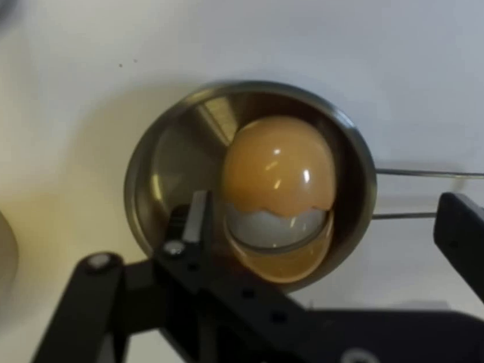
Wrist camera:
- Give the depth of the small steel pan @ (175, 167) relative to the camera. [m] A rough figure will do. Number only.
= 0.18
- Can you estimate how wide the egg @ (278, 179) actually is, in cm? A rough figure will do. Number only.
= 4
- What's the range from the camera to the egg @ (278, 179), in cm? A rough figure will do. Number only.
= 15
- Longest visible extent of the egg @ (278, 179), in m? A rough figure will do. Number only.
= 0.07
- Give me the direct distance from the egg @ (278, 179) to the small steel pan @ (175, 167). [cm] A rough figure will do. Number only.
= 5
